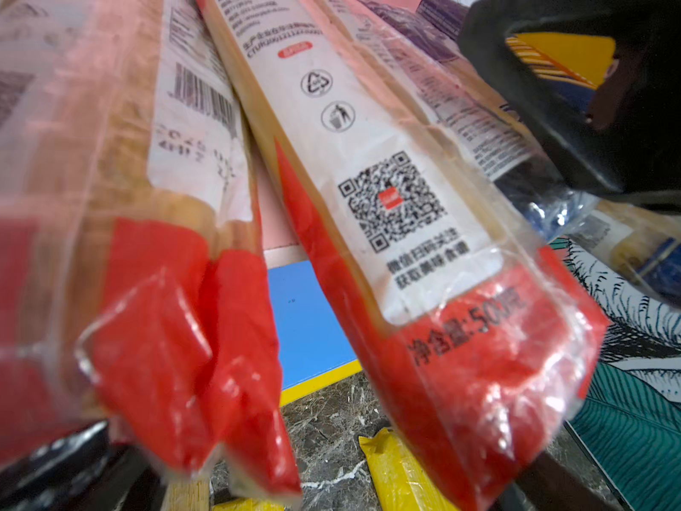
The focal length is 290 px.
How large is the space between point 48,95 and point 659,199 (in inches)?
7.30

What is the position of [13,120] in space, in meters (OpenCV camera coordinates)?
(-0.076, -0.030, 0.060)

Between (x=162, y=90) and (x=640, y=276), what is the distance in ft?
0.716

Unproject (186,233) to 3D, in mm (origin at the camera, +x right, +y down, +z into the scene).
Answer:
(-36, -5, 64)

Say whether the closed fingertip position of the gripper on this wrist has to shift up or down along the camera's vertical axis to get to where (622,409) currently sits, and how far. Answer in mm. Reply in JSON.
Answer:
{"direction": "down", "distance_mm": 223}

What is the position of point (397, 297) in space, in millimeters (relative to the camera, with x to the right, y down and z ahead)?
(14, 10, 71)

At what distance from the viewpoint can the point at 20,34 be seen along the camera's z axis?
0.075 m

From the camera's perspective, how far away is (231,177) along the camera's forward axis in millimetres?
87

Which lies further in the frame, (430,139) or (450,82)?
(450,82)

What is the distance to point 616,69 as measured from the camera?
4.32 inches

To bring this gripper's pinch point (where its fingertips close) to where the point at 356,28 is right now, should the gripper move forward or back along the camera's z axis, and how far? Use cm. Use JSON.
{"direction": "forward", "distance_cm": 6.1}

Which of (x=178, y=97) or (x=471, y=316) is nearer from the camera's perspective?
(x=471, y=316)

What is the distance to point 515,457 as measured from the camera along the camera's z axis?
0.213 ft

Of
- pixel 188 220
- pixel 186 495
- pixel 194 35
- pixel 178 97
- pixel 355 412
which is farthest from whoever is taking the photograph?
pixel 355 412

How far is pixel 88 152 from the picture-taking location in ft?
0.203

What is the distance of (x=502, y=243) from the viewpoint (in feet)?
0.248

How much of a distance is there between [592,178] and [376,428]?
18.42 inches

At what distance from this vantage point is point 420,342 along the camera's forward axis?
6.8 cm

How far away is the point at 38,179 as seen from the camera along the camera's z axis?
0.055m

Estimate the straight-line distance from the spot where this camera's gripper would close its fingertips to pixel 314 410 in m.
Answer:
0.407

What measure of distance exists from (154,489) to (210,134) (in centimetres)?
9.9

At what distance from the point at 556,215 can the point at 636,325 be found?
2.012 ft

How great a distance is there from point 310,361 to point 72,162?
0.327m

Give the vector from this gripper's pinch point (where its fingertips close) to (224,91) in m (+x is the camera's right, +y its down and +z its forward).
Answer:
(-0.040, -0.110, 0.015)

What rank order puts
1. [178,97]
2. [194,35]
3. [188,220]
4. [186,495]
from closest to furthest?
1. [188,220]
2. [178,97]
3. [194,35]
4. [186,495]

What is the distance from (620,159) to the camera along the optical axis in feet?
0.357

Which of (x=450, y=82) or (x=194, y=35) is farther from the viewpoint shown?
(x=450, y=82)
